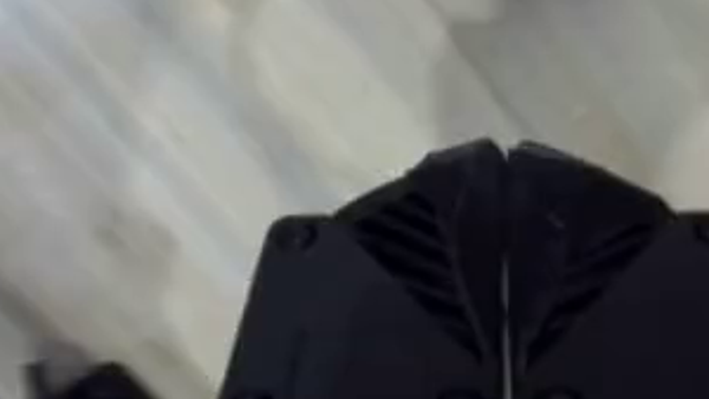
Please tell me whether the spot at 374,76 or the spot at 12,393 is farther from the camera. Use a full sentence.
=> Between the spot at 374,76 and the spot at 12,393, the greater distance from the camera belongs to the spot at 12,393.
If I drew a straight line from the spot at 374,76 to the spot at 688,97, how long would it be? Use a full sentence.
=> Taking depth into account, the spot at 374,76 and the spot at 688,97 are 6.2 inches apart.
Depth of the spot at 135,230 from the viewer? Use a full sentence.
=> Judging by eye, the spot at 135,230 is 18.3 inches from the camera.
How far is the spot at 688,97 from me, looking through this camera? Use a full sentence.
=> The range from the camera to the spot at 688,97 is 16.1 inches.
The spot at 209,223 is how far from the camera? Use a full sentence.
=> The spot at 209,223 has a depth from the camera of 18.1 inches.
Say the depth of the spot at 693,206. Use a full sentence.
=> The spot at 693,206 sits 17.0 inches from the camera.
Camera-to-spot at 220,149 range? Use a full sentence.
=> Looking through the camera, the spot at 220,149 is about 17.5 inches away.
